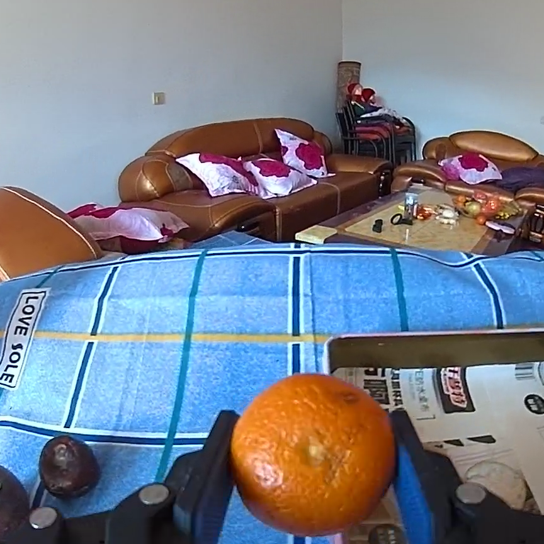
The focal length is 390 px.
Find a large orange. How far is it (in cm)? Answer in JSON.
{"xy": [311, 453], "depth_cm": 8.7}
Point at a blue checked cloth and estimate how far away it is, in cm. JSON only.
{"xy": [143, 345], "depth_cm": 26.1}
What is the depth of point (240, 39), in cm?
251.8
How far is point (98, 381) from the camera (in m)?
0.24
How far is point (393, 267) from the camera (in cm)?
29.7
